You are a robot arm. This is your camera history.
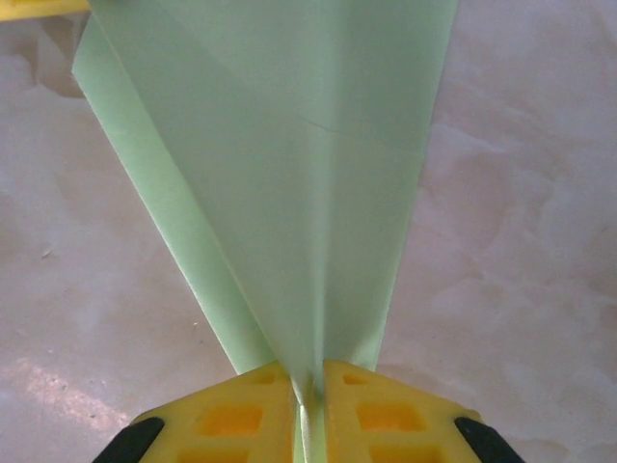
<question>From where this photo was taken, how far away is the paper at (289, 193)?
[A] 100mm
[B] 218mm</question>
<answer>A</answer>
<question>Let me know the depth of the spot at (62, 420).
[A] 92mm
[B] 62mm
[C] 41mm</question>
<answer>A</answer>
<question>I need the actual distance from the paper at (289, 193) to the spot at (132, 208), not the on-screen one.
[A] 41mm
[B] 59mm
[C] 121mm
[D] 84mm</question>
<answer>A</answer>
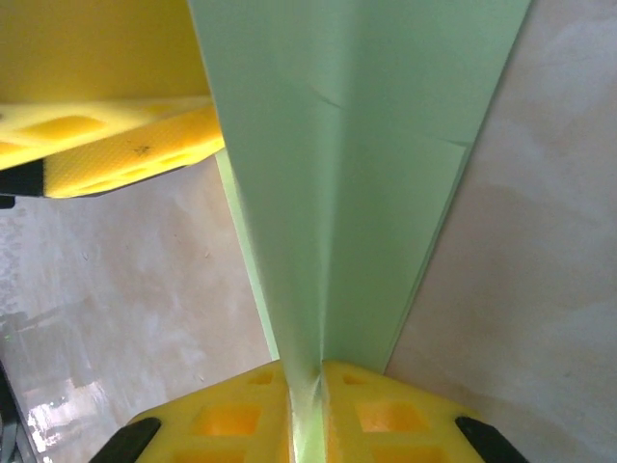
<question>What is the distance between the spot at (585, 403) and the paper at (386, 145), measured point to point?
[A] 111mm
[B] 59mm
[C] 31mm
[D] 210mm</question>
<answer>B</answer>
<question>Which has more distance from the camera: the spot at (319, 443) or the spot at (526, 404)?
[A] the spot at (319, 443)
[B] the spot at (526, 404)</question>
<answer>A</answer>
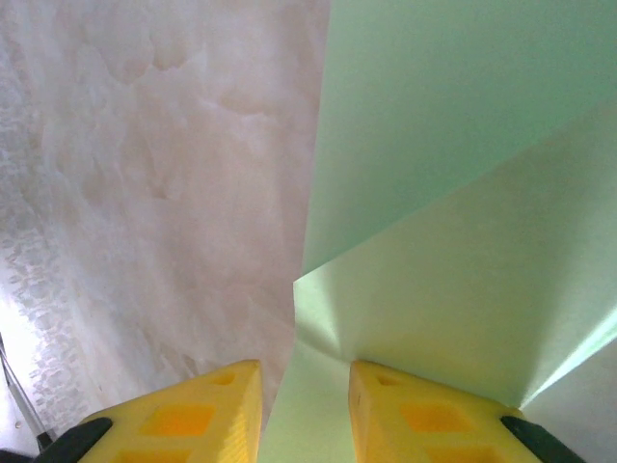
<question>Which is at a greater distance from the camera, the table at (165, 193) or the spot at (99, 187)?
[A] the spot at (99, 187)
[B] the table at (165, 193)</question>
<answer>A</answer>
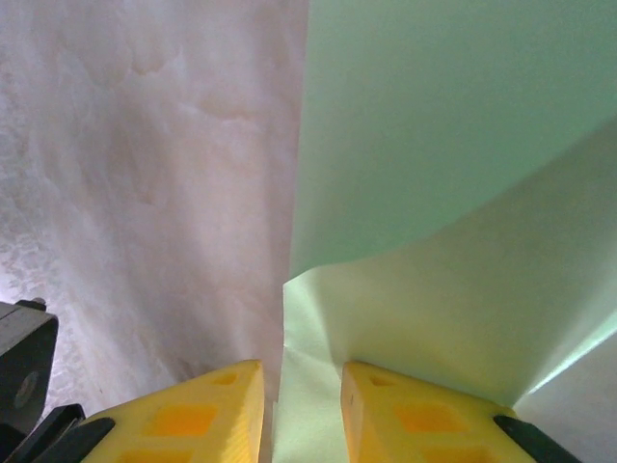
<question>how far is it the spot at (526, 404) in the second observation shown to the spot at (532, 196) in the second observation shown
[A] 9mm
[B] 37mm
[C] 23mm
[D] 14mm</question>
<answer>B</answer>
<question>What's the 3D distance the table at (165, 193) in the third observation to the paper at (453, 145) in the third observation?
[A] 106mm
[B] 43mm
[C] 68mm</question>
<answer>A</answer>
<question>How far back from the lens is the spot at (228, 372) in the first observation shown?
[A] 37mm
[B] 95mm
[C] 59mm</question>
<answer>B</answer>
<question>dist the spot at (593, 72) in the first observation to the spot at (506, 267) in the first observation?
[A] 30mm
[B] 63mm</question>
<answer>B</answer>
